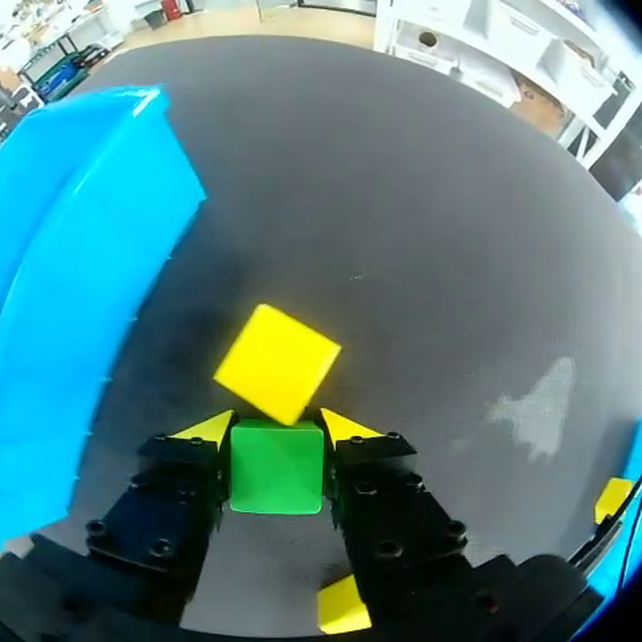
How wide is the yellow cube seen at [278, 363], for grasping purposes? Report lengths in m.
around 0.029m
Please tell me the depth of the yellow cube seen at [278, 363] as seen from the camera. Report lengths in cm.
around 8.5cm
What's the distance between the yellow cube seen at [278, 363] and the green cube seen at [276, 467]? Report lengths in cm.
around 3.7cm
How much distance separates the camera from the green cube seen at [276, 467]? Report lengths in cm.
around 8.6cm
